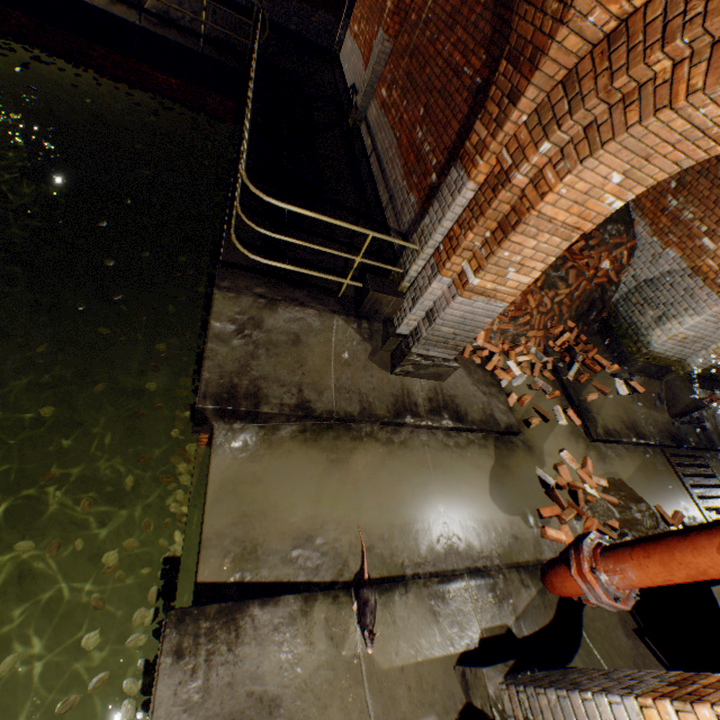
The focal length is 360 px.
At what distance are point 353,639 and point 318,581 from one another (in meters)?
0.53

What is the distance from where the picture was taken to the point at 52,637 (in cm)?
556

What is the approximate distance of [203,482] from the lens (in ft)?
18.1

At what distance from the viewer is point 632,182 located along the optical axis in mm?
2877

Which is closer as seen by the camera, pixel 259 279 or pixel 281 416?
pixel 281 416

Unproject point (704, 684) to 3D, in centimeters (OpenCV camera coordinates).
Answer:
(190, 179, 198)

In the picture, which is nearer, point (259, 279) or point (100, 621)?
point (259, 279)

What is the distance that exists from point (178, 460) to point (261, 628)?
221 cm

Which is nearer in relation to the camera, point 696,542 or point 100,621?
point 696,542

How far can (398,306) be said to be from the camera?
470cm

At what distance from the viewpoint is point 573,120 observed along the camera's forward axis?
2.69 meters

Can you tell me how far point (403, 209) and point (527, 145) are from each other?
2.37m

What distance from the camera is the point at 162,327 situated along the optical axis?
9.20m

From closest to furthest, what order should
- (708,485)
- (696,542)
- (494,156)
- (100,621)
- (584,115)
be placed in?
(696,542) < (584,115) < (494,156) < (100,621) < (708,485)

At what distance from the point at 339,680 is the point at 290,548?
41.0 inches

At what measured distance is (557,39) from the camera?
2559 mm

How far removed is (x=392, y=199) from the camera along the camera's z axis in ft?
18.5

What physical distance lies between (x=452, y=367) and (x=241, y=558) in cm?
327

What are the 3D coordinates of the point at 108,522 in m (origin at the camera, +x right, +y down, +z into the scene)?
(-4.58, 2.96, 6.55)

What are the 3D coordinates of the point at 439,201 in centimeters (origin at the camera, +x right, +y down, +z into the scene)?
(89, -176, 402)

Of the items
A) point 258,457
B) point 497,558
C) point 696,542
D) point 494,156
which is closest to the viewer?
point 696,542

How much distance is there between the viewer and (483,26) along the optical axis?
407 centimetres

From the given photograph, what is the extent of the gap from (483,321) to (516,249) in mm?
1026
